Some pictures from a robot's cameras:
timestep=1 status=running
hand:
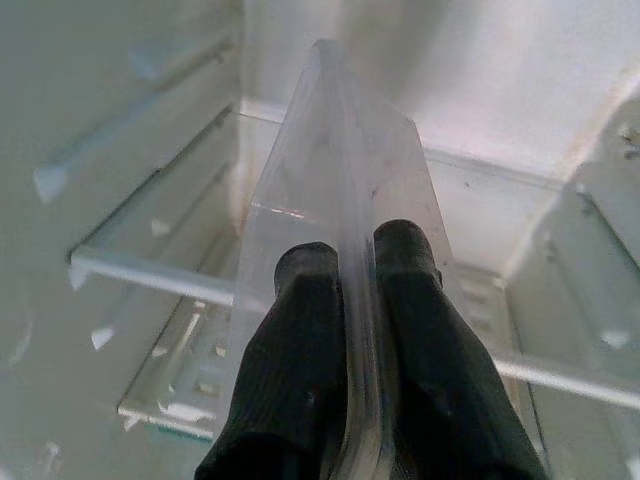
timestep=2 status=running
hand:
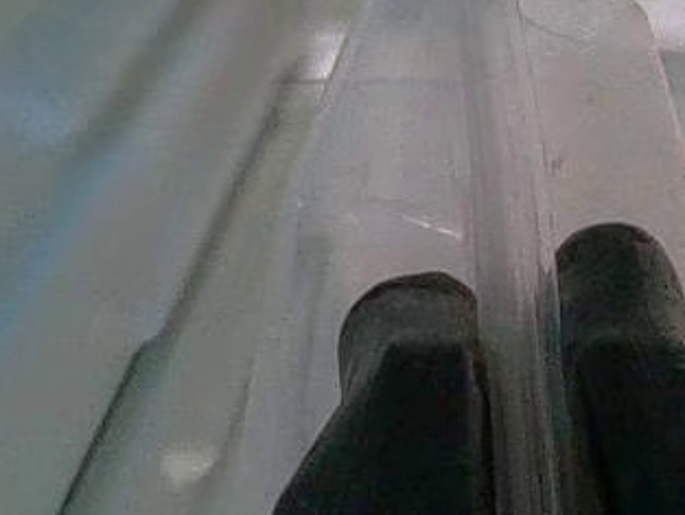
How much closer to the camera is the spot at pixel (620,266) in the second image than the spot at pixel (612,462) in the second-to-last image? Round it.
17 cm

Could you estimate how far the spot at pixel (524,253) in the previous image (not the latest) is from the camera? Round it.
43 cm

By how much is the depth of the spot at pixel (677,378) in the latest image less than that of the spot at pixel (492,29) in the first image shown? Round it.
24 cm

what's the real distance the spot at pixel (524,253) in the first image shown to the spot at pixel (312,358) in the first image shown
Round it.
43 cm

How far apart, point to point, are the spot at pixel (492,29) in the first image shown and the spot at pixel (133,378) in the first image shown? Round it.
39 cm

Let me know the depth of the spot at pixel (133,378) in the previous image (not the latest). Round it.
31 cm

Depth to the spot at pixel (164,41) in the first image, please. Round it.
25 cm

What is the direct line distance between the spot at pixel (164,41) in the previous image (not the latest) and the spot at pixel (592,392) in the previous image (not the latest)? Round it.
30 cm

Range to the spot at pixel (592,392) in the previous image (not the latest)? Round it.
17 cm

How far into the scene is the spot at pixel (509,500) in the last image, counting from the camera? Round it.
7 cm

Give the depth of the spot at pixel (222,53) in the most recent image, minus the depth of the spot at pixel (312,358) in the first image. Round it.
19 cm

